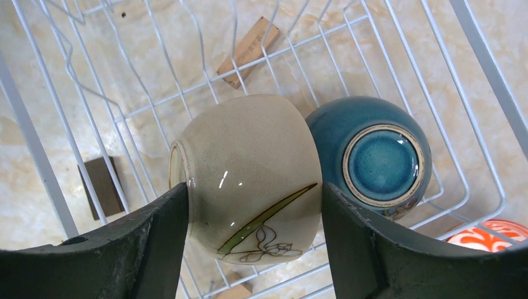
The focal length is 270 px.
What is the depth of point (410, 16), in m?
0.292
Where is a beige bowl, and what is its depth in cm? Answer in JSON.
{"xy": [245, 160], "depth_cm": 13.3}
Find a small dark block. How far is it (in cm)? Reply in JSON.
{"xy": [105, 189], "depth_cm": 26.9}
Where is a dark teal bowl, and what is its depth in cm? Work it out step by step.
Location: (369, 136)
Opposite edges: (312, 112), (427, 187)
Size in pixels = √((427 - 312)² + (187 - 112)²) = 137 px
Physical size ≈ 9.8 cm
Depth = focal length × physical size / size in pixels = 270 × 9.8 / 137 = 19.3 cm
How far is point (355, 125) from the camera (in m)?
0.185
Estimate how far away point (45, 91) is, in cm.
28.4
